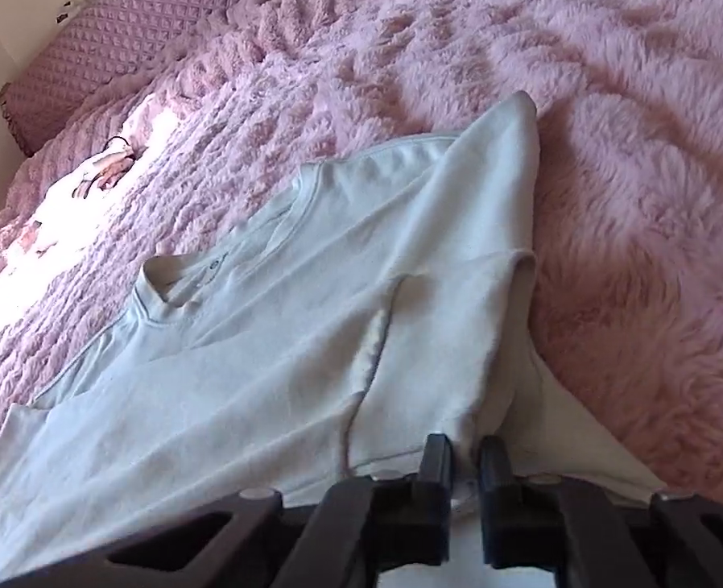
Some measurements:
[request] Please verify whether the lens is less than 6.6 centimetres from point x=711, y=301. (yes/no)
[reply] no
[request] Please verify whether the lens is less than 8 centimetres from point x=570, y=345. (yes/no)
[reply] no
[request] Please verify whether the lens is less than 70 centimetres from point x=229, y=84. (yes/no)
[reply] no
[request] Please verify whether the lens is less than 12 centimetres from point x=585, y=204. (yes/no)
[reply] no
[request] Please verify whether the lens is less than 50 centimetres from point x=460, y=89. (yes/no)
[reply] yes
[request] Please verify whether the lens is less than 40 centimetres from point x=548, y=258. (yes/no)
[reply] yes
